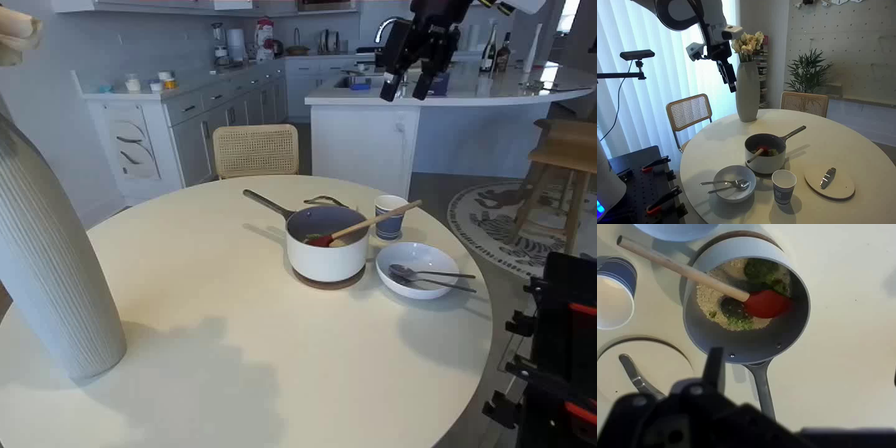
**closer one? the surface at (x=613, y=270) / the surface at (x=723, y=343)**
the surface at (x=613, y=270)

**Looking at this photo, what's the depth of the red-headed spatula @ (x=769, y=303)?**
21.4 inches

**Estimate how far from the lens the surface at (x=833, y=342) is.**
27.9 inches

**Tell me the distance between the camera and the surface at (x=711, y=260).**
17.7 inches

**The surface at (x=703, y=385) vs the surface at (x=818, y=233): is the first one nearer the camera?**
yes

**At what distance from the camera does the surface at (x=859, y=261) appear?**
23.5 inches

**Please give distance of the red-headed spatula @ (x=769, y=303) from the surface at (x=703, y=385).**
17.1 inches

